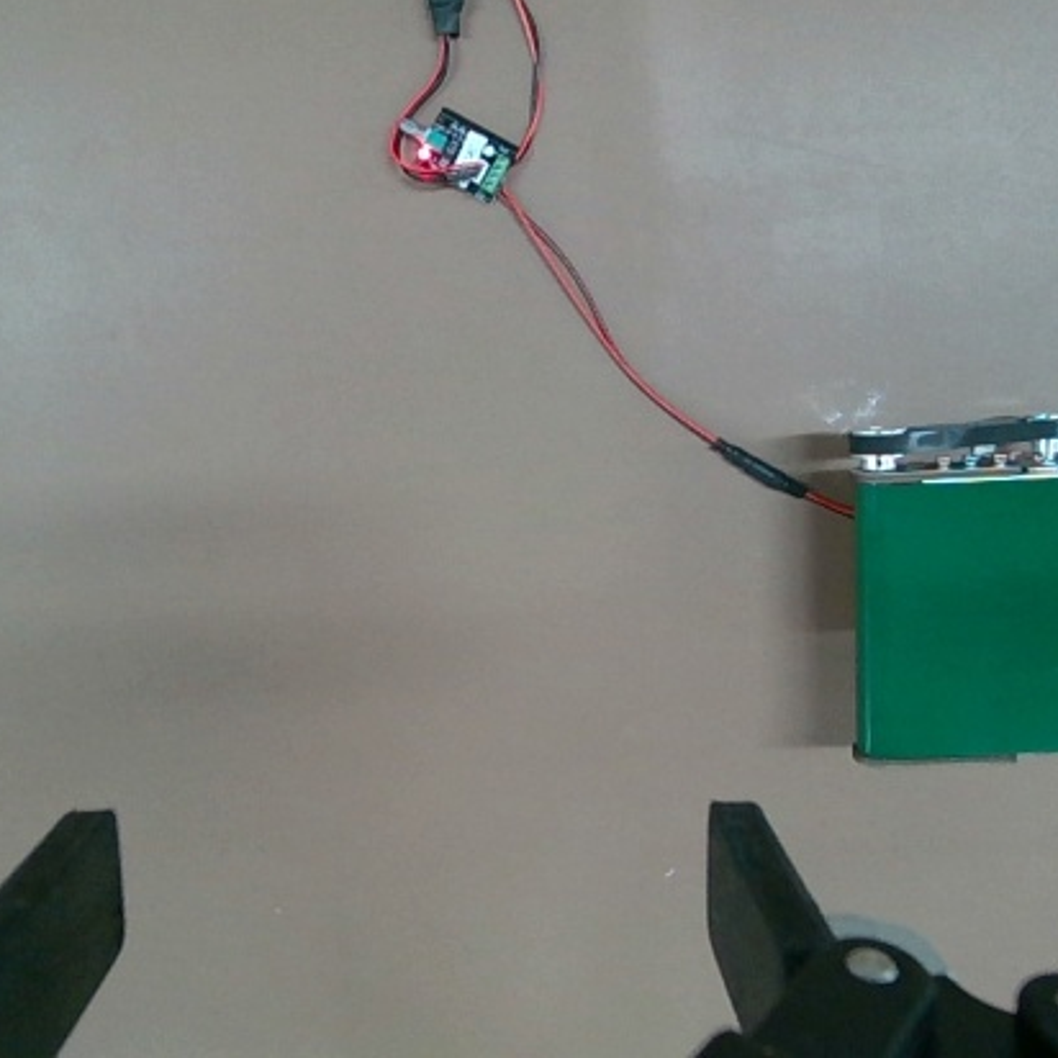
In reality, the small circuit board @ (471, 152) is 3 centimeters wide.
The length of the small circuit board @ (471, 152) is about 5 centimeters.
